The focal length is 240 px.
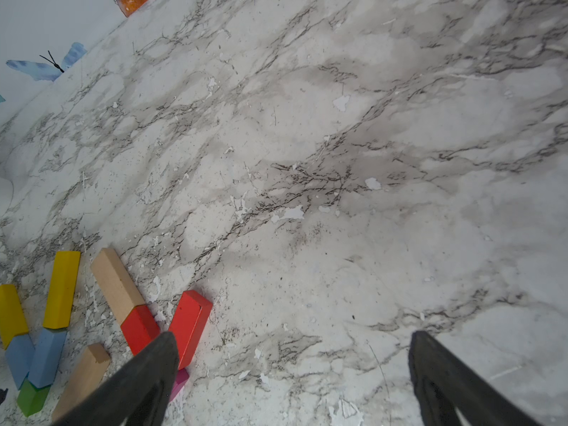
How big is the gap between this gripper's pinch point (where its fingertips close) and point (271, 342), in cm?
12.9

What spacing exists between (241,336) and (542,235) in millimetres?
239

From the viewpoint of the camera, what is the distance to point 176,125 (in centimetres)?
30.3

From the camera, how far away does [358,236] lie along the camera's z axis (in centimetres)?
19.9

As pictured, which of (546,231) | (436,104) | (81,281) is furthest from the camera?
(81,281)

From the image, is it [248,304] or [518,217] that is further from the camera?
[248,304]

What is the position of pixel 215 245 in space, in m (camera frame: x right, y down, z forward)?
(-0.071, 0.031, 0.250)

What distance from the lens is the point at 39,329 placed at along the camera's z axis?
13.17 inches

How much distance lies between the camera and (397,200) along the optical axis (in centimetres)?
19.2

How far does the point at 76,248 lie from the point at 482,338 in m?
0.457

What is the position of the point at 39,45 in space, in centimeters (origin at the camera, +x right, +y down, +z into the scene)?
(-43.4, -27.7, 42.6)

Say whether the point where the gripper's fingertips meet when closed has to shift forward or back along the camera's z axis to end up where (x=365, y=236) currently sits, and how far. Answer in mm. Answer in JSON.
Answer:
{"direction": "forward", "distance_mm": 101}

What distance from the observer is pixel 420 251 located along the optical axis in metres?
0.180

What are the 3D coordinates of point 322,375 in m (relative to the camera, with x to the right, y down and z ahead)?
(0.031, 0.121, 0.191)

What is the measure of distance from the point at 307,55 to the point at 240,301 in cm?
24.1

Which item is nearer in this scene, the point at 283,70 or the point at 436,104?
the point at 436,104

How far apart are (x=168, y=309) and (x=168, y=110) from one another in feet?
0.754

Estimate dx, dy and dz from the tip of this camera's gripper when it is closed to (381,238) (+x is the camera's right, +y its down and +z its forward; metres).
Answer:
(0.077, -0.031, 0.096)

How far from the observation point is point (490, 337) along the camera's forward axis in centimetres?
15.7

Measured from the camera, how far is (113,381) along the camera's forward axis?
7.1 cm

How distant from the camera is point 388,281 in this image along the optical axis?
7.28 inches

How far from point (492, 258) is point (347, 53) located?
20.4 cm

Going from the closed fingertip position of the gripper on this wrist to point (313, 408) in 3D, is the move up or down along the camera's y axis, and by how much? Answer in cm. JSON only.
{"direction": "down", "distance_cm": 9.4}

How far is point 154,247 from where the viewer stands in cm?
28.1

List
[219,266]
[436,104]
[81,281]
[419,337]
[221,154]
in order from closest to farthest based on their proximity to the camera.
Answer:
1. [419,337]
2. [436,104]
3. [219,266]
4. [221,154]
5. [81,281]

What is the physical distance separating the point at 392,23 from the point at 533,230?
7.73 inches
